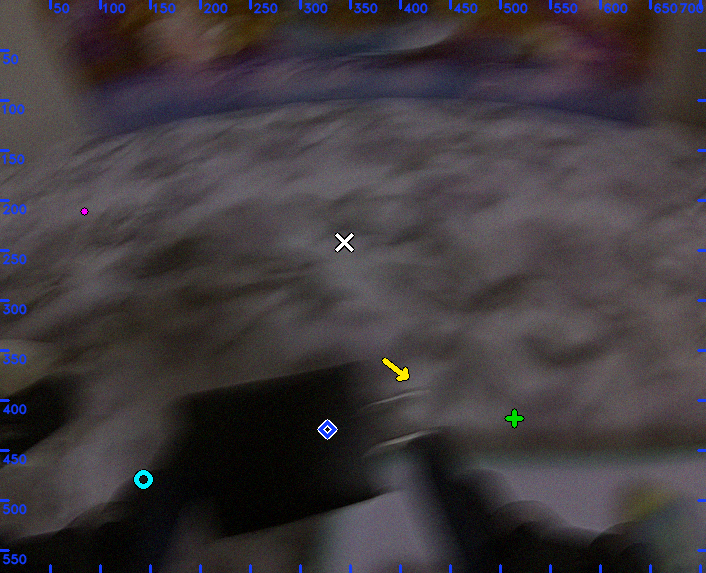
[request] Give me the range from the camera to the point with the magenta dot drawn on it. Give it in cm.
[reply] 31.5
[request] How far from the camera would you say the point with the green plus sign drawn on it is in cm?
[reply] 19.1
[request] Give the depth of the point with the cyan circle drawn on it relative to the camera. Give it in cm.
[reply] 7.9
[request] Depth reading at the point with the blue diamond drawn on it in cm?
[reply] 10.3
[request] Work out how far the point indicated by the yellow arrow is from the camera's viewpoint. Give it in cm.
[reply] 20.7
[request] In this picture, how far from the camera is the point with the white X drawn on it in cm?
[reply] 25.6
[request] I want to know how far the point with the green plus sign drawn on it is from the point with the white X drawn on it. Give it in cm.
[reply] 14.7
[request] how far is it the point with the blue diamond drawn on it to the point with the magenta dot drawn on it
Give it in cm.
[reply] 34.3
